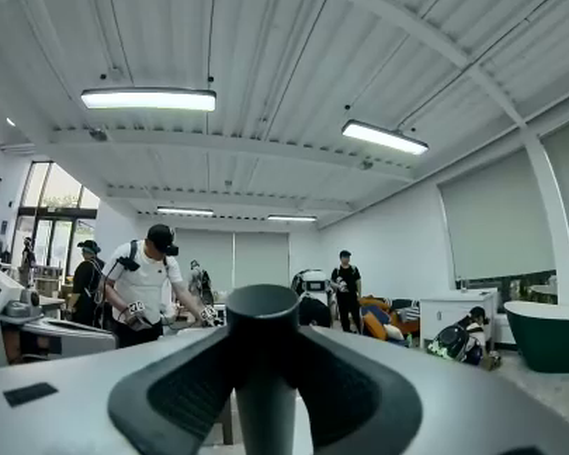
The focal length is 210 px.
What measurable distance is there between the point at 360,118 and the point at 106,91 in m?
2.510

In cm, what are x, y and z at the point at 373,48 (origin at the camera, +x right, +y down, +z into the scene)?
(74.2, -144.0, 134.7)

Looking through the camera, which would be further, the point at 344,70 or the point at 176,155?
the point at 176,155

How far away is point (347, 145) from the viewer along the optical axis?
2.752 metres

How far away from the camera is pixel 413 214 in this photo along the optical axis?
3.633m

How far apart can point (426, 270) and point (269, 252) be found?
3.639 meters

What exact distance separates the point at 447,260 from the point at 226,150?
363.0cm

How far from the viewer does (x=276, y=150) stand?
258.3 centimetres

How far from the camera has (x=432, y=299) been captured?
263.7 cm

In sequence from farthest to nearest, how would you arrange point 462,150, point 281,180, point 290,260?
point 290,260, point 281,180, point 462,150

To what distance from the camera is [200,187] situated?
151.82 inches

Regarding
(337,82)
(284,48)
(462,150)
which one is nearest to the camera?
(284,48)

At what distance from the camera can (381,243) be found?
4.350 meters

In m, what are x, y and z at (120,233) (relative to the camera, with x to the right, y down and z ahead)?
(-4.455, 0.202, 4.846)

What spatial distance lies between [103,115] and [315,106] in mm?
2375

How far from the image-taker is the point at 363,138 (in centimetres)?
207.2

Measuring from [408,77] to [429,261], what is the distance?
2898mm

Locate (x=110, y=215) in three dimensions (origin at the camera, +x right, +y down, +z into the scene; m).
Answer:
(-4.843, -0.304, 4.843)

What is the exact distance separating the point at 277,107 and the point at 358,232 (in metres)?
3.848

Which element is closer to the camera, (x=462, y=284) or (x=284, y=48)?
(x=284, y=48)

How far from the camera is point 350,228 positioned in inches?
211.48

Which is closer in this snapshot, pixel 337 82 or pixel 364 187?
pixel 337 82

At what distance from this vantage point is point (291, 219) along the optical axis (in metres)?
4.908
